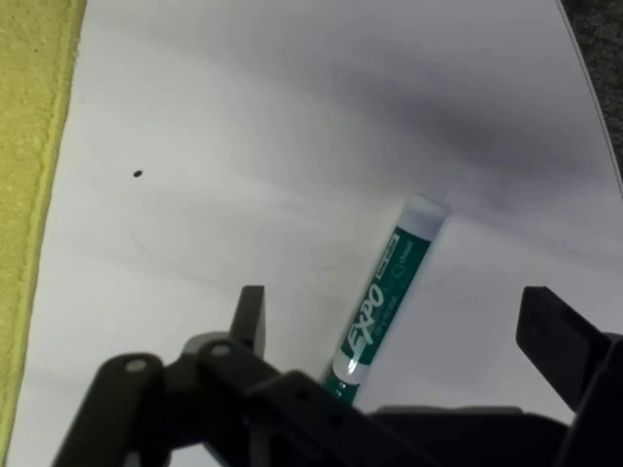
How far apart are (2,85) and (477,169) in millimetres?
210

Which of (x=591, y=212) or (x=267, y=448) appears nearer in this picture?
(x=267, y=448)

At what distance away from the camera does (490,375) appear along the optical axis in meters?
0.247

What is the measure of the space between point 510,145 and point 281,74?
0.107 m

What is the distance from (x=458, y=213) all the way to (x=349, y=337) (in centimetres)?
7.9

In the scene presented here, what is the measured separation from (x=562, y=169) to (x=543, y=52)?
53mm

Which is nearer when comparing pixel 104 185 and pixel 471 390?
pixel 104 185

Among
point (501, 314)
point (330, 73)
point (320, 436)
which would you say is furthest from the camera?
point (501, 314)

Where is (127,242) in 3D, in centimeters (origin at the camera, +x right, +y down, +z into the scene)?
(-8.6, 0.4, 22.1)

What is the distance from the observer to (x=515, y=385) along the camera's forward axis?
24.9cm

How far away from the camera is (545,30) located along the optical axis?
0.202 m

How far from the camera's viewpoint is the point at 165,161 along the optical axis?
0.212m

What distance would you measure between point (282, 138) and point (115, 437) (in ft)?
0.497

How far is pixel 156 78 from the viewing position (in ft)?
0.666

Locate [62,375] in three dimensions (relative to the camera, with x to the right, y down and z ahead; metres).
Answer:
(-0.126, 0.072, 0.238)

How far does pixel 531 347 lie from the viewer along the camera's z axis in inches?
6.07

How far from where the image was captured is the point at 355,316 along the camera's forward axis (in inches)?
9.17

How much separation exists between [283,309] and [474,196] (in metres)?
0.105

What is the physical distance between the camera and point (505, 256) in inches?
9.05

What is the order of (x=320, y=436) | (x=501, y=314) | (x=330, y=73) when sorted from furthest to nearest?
(x=501, y=314), (x=330, y=73), (x=320, y=436)

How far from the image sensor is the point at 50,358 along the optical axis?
0.235 meters

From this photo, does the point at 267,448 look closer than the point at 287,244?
Yes

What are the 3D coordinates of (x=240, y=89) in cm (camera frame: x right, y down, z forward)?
(-3.1, -6.2, 20.6)
